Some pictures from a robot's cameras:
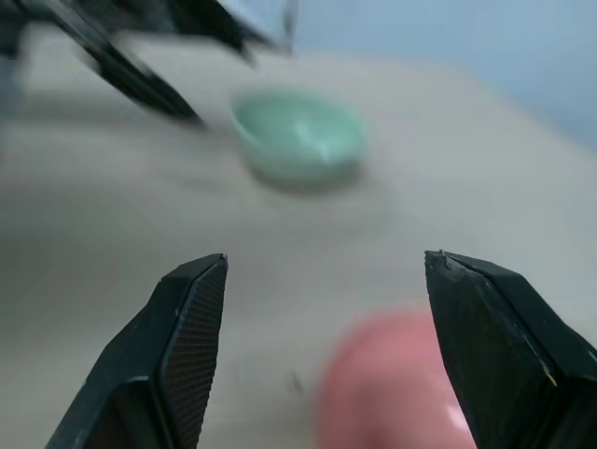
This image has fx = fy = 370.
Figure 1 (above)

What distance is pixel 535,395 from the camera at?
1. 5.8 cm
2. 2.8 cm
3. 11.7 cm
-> 1
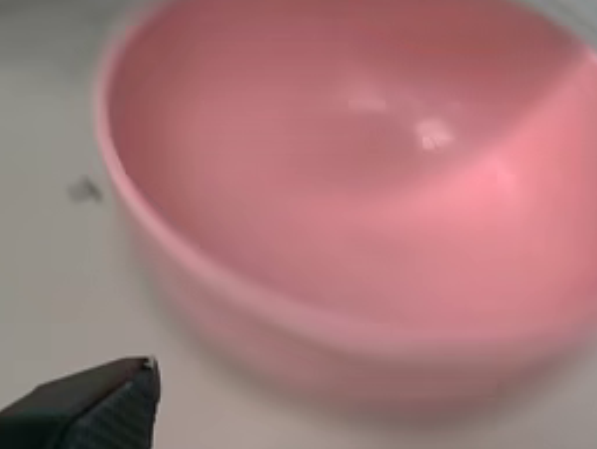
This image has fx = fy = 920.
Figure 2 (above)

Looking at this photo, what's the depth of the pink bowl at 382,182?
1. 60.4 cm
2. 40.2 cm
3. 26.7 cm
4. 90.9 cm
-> 3
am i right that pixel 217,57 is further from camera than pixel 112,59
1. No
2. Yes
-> 2
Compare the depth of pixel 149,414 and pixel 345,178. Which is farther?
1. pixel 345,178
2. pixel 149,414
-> 1
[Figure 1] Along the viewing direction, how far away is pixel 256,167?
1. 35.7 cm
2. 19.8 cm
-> 1
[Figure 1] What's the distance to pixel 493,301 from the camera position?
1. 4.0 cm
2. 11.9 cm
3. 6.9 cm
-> 3
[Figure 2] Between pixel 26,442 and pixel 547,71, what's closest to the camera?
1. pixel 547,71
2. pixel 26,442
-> 2
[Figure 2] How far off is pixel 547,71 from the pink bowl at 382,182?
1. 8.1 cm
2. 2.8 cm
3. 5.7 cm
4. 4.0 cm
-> 3
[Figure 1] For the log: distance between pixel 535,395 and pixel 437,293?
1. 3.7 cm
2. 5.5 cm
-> 1
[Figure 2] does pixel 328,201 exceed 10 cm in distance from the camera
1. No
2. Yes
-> 2
